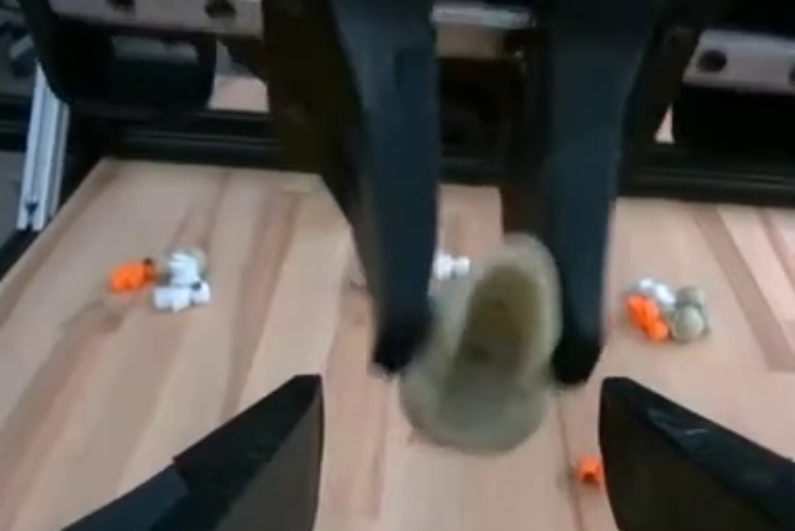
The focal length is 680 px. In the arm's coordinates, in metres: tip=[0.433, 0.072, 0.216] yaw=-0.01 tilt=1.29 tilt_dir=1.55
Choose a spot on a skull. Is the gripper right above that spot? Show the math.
Skull: at (483, 363)
Going straight down, the gripper lands at: (474, 414)
Error right in the picture ≈ -0.002 m
Error up in the picture ≈ -0.014 m, after correcting for the viewing angle (in raw pixels, the point is above the landing spot)
Picture right, in the arm's axes = (cos(yaw), sin(yaw)) = (cos(-0.01), sin(-0.01)) = (1.000, -0.010)
Picture up, in the arm's axes = (-sin(yaw), cos(yaw)) = (0.010, 1.000)
Move = error right * picture right + error up * picture up = -0.002 * (1.000, -0.010) + (-0.014) * (0.010, 1.000) = (-0.002, -0.014) m
Target = tip + move = (0.433, 0.072) + (-0.002, -0.014) = (0.431, 0.058) m
Length of the move = sqrt((-0.002)^2 + (-0.014)^2) = 0.014 m
Lined up (within 0.02 m)? 0.014 < 0.02, so yes
